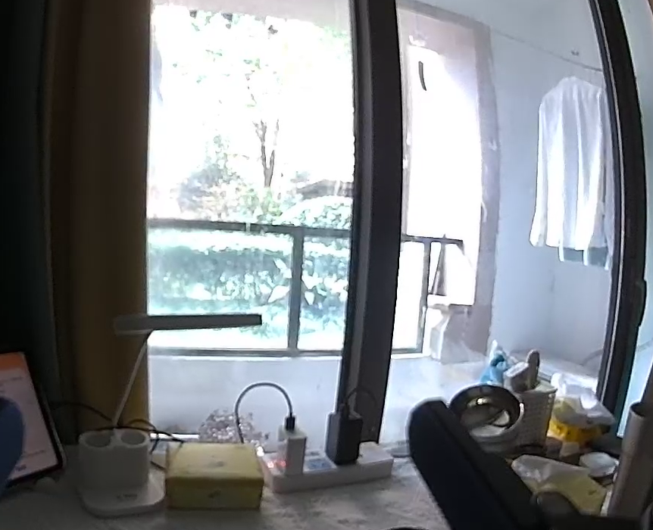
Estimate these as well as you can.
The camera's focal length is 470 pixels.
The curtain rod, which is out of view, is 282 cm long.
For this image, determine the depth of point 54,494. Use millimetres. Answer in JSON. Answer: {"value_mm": 441}
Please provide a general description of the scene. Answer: The photo shows a cluttered surface beside a dark-framed window, with charging equipment, a box and a lit screen among the items on it. Beyond the glass there is a bright area with a railing, greenery and hanging laundry. A dark curtain and a brown curtain hang on the left.
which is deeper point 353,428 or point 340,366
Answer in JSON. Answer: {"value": "point 340,366"}
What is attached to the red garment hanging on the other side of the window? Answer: The hanging garment is white, not red.
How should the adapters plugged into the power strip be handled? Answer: Grip the adapter body, not the cable, with dry hands.
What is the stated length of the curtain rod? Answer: The curtain rod is stated to be 282 cm long.
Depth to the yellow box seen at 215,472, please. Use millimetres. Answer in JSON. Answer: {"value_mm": 506}
